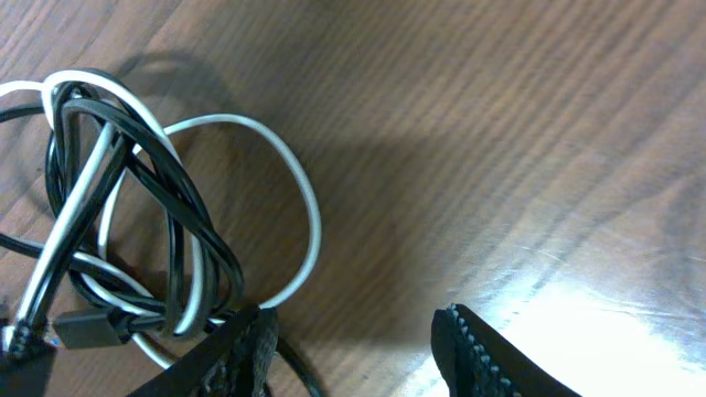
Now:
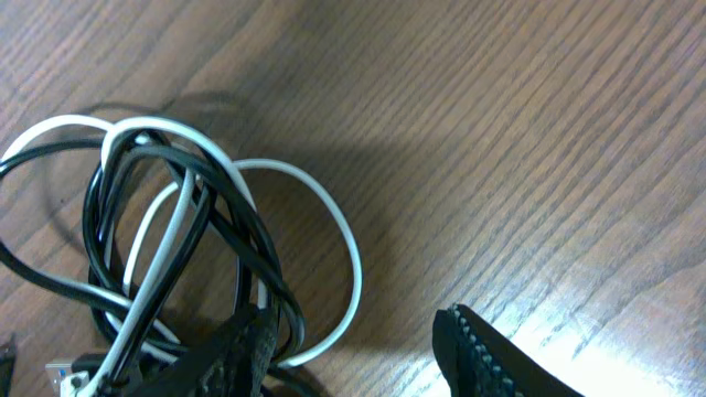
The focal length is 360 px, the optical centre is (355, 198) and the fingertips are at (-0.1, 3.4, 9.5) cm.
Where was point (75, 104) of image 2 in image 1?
[43, 74]
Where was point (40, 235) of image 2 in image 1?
[21, 203]
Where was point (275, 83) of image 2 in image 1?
[230, 39]
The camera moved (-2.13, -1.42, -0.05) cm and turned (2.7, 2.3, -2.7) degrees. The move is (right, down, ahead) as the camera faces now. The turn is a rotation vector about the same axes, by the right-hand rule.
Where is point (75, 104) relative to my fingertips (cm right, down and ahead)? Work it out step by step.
Same point in image 1: (43, 74)
Lens distortion: small
With the camera's turn undone = (43, 74) rotated by (-2.7, -2.3, 2.7) degrees = (28, 74)
Shift in x = 28 - 75 = -47 px
Pixels from centre = 28 - 355 = -327 px
Depth = (focal length * move right - pixels from centre * move ahead) / shift = (360 * (-2.13) - (-327) * (-0.05)) / (-47) = (-766.8 - 16.35) / (-47) = -783.15 / (-47) = 16.7 cm
Right of the camera ~ -13.2 cm
Down from the camera ~ -4.5 cm
From the fingertips = (right, down, depth) - fingertips = (-13.2, -4.5, 16.7) - (-0.1, 3.4, 9.5) = (-13.1, -7.9, 7.2) cm
Between the fingers? no
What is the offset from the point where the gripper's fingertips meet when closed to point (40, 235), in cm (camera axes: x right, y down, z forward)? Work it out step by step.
Same point in image 1: (21, 203)
Lens distortion: small
With the camera's turn undone = (21, 203) rotated by (-2.7, -2.3, 2.7) degrees = (-7, 204)
Shift in x = -7 - 40 = -47 px
Pixels from centre = -7 - 355 = -362 px
Depth = (focal length * move right - pixels from centre * move ahead) / shift = (360 * (-2.13) - (-362) * (-0.05)) / (-47) = (-766.8 - 18.1) / (-47) = -784.9 / (-47) = 16.7 cm
Right of the camera ~ -14.9 cm
Down from the camera ~ 1.7 cm
From the fingertips = (right, down, depth) - fingertips = (-14.9, 1.7, 16.7) - (-0.1, 3.4, 9.5) = (-14.8, -1.7, 7.2) cm
Between the fingers? no
